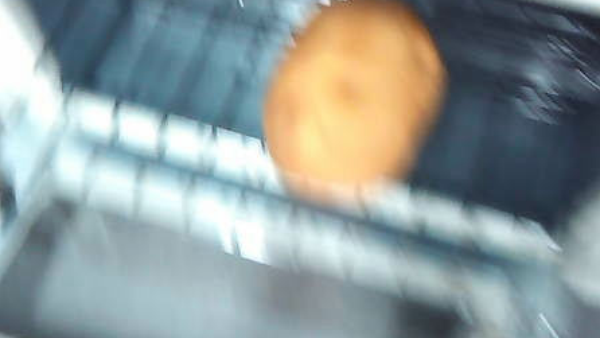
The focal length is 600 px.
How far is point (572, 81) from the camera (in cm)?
28.3
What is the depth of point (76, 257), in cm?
32.6
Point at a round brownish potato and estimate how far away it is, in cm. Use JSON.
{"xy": [354, 96], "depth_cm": 20.8}
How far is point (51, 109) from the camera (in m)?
0.303
